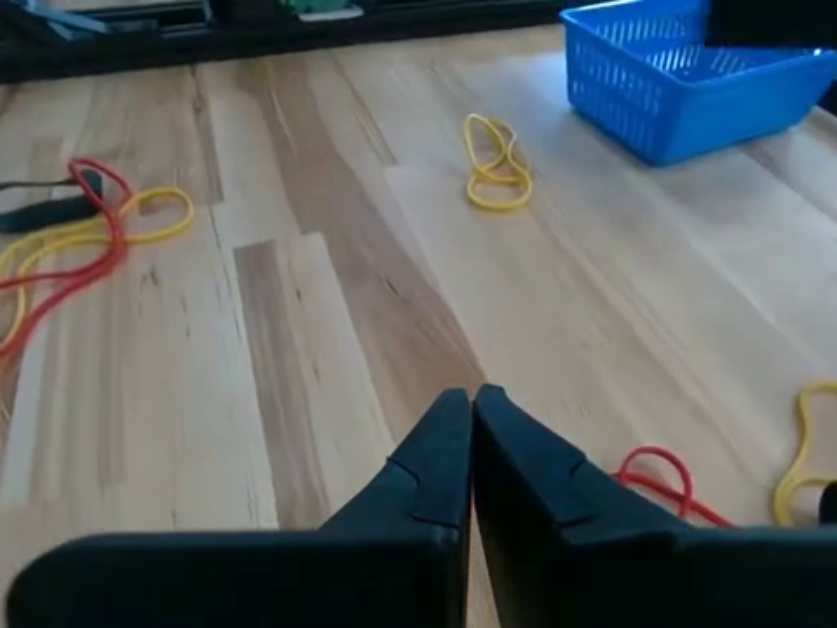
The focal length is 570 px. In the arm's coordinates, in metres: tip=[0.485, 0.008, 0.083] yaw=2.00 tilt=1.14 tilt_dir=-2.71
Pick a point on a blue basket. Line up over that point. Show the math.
Blue basket: pixel (680, 96)
Spot straight below the gripper: (453, 582)
Error right in the image ≈ 0.123 m
Error up in the image ≈ 0.223 m
Image right, in the arm's axes = (cos(yaw), sin(yaw)) = (cos(2.00), sin(2.00)) = (-0.416, 0.909)
Image up, in the arm's axes = (-sin(yaw), cos(yaw)) = (-0.909, -0.416)
Move = error right × image right + error up × image up = 0.123 × (-0.416, 0.909) + 0.223 × (-0.909, -0.416) = (-0.254, 0.019) m
Goal = tip + move = (0.485, 0.008) + (-0.254, 0.019) = (0.231, 0.027) m
Length of the move = √((-0.254)² + 0.019²) = 0.255 m
Lined up before the move (within 0.02 m)? 0.255 ≥ 0.02, so no
